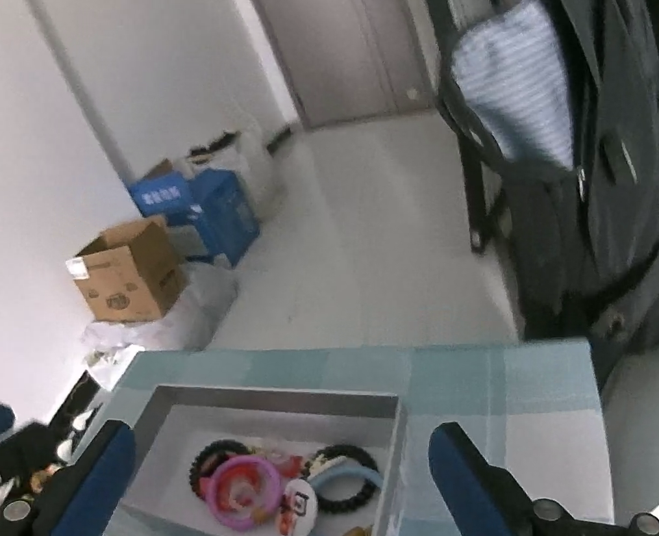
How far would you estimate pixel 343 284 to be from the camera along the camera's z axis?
3.667ft

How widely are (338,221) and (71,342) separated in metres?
0.966

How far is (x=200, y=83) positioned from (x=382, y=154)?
0.910 meters

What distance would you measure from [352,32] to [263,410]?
230.4 cm

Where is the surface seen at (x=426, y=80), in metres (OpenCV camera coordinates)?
(0.583, -1.095, 2.105)

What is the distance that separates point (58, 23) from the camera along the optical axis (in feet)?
3.051

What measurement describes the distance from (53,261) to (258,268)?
2.144ft

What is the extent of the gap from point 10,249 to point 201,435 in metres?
0.940

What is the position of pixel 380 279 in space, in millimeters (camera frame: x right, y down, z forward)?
(140, 31, 1089)

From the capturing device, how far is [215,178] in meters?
1.318

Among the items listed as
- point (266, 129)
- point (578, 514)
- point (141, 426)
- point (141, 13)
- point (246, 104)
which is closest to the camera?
point (578, 514)

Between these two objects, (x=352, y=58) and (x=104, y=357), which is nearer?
(x=104, y=357)

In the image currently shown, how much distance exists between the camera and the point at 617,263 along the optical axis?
0.280 m

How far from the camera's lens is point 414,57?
2036mm

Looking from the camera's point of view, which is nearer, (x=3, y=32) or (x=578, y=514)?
(x=578, y=514)

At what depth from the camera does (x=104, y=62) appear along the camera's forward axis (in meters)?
1.143

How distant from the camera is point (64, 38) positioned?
37.99 inches

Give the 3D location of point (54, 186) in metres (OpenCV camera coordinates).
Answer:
(-0.794, -0.265, 0.958)

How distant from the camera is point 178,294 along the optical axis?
3.435 feet

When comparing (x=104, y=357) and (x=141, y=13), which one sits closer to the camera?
(x=104, y=357)

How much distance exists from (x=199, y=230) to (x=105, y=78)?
2.242 feet

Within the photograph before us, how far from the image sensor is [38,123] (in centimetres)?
89.6

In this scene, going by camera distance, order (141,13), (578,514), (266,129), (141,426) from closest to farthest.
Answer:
(578,514)
(141,426)
(141,13)
(266,129)
